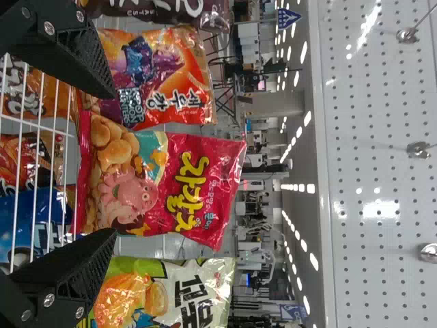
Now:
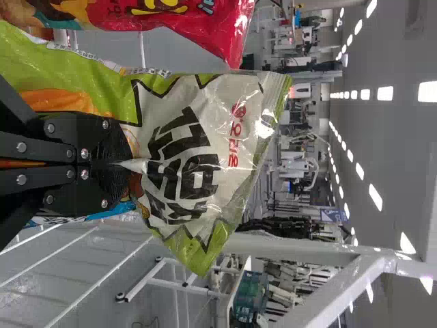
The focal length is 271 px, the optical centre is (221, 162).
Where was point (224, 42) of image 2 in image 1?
[213, 241]
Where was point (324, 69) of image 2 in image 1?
[273, 170]
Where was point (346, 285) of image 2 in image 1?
out of view
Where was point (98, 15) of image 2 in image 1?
[149, 233]
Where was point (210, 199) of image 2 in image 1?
out of view
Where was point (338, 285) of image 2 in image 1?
out of view
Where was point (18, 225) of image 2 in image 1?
on the gripper
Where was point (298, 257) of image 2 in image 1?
out of view
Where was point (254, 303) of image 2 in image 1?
out of view
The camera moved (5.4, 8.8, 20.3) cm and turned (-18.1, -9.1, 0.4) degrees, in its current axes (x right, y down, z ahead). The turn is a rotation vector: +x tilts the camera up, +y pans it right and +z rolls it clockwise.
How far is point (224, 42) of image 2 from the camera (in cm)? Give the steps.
In image 1: (213, 241)
Lens distortion: small
With the camera's turn undone = (213, 241) rotated by (18.1, 9.1, -0.4) degrees = (256, 153)
Disparity in y = 153 − 42 = 111 px
Pixels from centre = 153 − 162 = -9 px
Depth = (focal length × move down − pixels from centre × move ahead) ÷ disparity = (271 × 8.8 − (-9) × 20.3) ÷ 111 = (2384.8 − (-182.7)) ÷ 111 = 2567.5 ÷ 111 = 23.1 cm
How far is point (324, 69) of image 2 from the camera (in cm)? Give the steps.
In image 1: (273, 170)
Lens distortion: small
With the camera's turn undone = (273, 170) rotated by (18.1, 9.1, -0.4) degrees = (323, 80)
Disparity in y = 80 − 69 = 11 px
Pixels from centre = 80 − 162 = -82 px
Depth = (focal length × move down − pixels from centre × move ahead) ÷ disparity = (271 × 8.8 − (-82) × 20.3) ÷ 11 = (2384.8 − (-1664.6)) ÷ 11 = 4049.4 ÷ 11 = 368.1 cm
